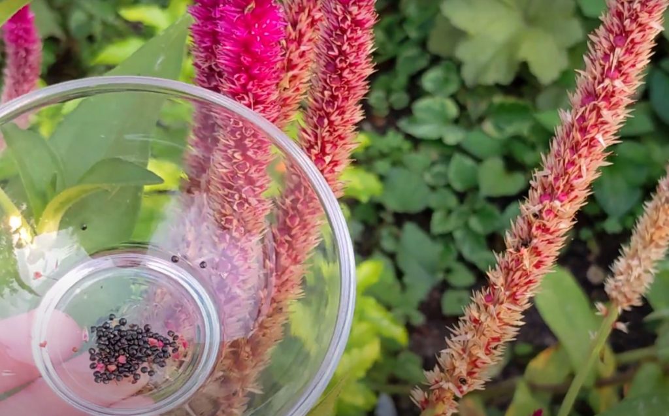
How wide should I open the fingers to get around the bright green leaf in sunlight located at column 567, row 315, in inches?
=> 0.8 inches.
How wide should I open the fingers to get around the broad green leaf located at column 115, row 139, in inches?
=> 1.2 inches.
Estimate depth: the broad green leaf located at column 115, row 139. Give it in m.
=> 0.333 meters.
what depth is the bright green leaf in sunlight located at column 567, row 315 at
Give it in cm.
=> 42.5 centimeters.
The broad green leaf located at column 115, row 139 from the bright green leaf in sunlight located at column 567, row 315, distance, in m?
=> 0.206 meters.
